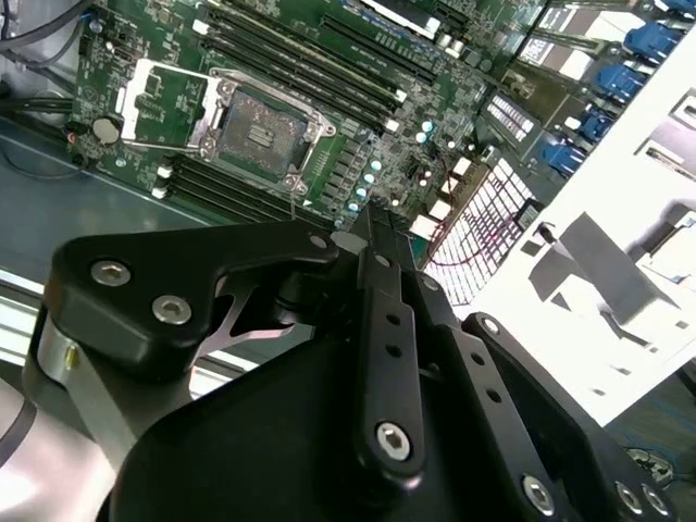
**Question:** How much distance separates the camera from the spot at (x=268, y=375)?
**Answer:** 7.4 cm

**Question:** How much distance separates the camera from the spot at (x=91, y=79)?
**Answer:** 32.6 cm

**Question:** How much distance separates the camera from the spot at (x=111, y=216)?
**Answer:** 33.1 cm

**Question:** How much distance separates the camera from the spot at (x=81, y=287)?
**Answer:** 6.8 cm

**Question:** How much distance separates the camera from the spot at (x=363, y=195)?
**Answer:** 35.7 cm

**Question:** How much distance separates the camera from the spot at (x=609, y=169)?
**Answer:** 19.3 cm

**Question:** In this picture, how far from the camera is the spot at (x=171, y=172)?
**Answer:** 34.7 cm

